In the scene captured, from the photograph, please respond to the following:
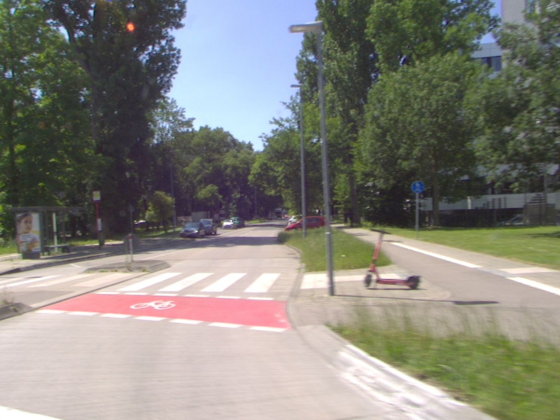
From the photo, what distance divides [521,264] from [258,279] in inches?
274

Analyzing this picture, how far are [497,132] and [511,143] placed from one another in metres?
3.95

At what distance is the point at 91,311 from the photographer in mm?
8040

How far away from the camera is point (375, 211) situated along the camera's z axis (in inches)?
1926

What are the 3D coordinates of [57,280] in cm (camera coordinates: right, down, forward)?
(-621, 188, 1263)

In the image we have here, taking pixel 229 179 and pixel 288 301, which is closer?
pixel 288 301

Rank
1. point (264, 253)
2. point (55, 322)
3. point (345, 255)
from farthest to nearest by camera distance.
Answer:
point (264, 253), point (345, 255), point (55, 322)

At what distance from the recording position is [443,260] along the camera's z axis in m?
14.8

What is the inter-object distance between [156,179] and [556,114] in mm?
60615

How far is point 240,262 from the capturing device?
59.2 ft

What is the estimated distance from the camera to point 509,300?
8.38 meters

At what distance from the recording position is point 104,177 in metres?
39.2

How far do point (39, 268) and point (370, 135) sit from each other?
25.3 meters

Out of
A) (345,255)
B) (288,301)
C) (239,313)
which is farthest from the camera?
(345,255)

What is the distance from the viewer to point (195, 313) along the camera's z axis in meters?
7.86

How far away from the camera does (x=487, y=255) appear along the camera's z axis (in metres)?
15.7

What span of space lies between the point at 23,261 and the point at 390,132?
26607 millimetres

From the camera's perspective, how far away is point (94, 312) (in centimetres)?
791

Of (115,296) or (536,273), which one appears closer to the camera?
(115,296)

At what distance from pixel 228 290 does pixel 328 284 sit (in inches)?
93.9

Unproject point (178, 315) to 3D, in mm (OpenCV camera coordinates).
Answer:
(-1702, 1692, 7723)

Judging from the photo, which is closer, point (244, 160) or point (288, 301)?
point (288, 301)

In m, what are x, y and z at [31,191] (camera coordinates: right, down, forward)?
(-16.36, -1.18, 29.90)
